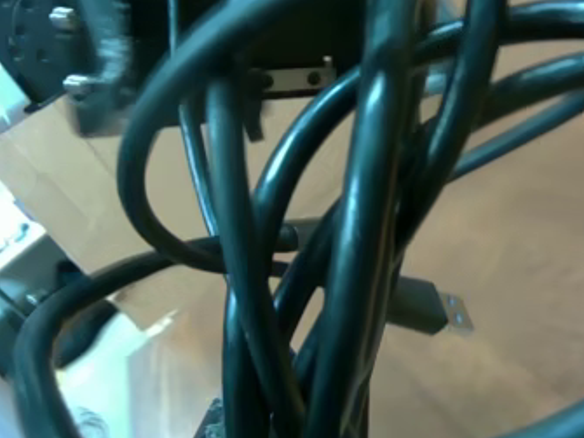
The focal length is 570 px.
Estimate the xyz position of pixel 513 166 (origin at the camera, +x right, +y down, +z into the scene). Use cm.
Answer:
(29.4, -6.9, 74.8)

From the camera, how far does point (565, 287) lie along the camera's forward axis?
21.21 inches

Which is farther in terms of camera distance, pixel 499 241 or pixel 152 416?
pixel 152 416

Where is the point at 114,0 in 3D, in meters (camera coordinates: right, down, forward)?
(-0.067, -0.082, 0.214)

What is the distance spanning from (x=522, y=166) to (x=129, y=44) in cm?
63.3

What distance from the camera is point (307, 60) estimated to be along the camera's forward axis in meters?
0.235

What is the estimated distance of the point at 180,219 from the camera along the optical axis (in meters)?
1.013

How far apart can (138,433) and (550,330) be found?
0.568m

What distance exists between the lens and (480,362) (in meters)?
0.532

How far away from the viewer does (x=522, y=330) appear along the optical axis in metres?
0.529

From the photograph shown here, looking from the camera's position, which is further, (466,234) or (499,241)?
(466,234)

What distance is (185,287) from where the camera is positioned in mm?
1074

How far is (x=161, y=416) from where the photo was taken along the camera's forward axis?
31.20 inches

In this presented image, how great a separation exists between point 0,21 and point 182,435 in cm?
58.5

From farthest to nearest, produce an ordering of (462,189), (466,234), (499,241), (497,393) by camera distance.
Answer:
(462,189) > (466,234) > (499,241) > (497,393)

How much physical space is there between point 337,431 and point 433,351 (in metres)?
0.530

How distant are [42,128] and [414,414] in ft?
2.512

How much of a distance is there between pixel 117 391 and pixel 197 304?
193mm

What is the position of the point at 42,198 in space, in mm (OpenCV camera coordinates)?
(-435, -36, 991)

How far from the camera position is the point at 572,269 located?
550 mm

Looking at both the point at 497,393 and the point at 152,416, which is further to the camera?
the point at 152,416

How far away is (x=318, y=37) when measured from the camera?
231 millimetres

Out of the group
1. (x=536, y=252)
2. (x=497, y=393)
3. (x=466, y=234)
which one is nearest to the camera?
(x=497, y=393)
